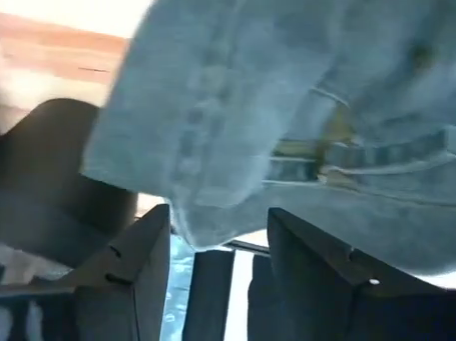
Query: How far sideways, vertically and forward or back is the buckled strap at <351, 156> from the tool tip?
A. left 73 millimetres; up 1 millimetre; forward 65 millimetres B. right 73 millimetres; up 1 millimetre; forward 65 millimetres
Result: B
